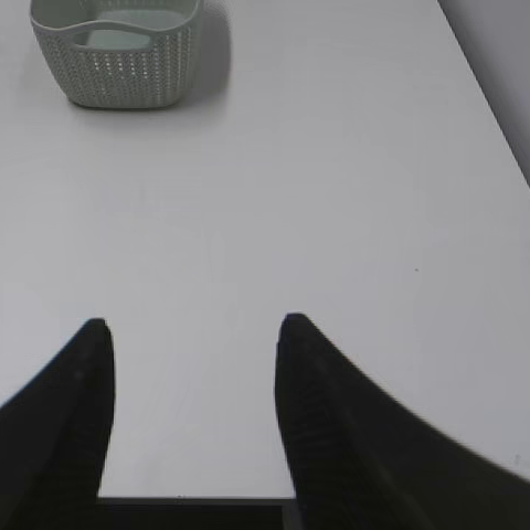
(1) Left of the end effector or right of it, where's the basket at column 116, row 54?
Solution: left
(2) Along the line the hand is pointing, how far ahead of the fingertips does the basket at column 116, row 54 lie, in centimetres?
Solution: 38.4
